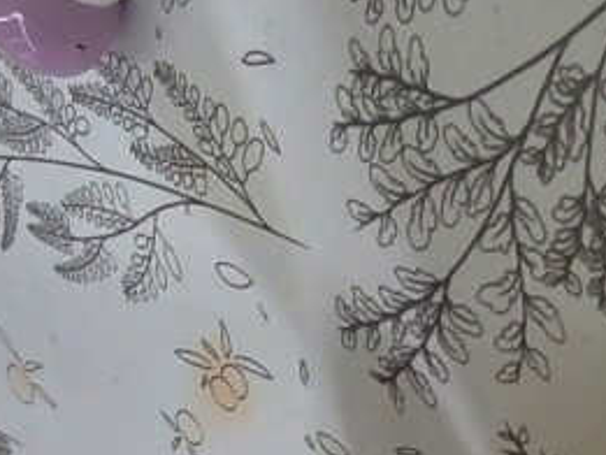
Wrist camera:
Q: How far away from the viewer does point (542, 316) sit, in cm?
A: 7.9 centimetres.
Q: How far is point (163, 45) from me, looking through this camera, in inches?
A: 4.3 inches.
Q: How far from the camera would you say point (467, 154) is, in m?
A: 0.081 metres.
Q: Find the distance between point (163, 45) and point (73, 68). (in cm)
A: 1.0 centimetres.
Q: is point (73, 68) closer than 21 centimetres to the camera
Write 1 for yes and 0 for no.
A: 1
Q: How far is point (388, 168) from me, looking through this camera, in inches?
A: 3.5 inches.
